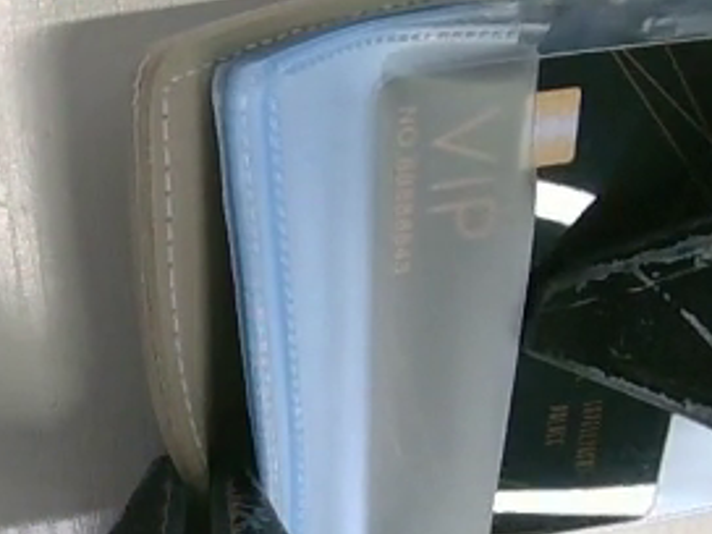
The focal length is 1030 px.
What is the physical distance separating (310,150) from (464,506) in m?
0.080

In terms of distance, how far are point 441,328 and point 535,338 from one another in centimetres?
2.1

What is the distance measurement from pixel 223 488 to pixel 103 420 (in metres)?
0.026

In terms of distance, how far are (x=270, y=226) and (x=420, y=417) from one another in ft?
0.171

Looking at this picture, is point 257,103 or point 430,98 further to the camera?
point 430,98

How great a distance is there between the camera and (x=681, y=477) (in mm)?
195

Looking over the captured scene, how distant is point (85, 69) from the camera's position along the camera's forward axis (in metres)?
0.124

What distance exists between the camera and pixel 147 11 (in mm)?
127

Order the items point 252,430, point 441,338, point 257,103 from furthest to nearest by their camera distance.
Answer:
point 441,338, point 252,430, point 257,103

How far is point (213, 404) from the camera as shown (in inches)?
5.38

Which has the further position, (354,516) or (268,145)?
(354,516)

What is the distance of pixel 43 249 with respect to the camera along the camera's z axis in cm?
12.8

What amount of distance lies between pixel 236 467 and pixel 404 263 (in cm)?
3.8

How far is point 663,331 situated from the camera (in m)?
0.166

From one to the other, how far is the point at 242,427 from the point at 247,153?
0.042 m

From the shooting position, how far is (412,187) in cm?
14.4

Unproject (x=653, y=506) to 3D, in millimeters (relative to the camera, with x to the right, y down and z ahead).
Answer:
(55, 45, 195)

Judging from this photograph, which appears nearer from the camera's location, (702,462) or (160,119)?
(160,119)

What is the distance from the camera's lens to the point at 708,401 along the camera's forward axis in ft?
0.535

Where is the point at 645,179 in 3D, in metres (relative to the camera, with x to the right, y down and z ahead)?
(0.044, -0.013, 0.168)

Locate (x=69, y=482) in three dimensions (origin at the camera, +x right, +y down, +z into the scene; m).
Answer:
(-0.041, 0.031, 0.143)

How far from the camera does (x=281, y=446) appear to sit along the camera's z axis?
13.8cm

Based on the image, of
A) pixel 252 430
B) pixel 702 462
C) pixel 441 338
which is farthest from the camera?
pixel 702 462
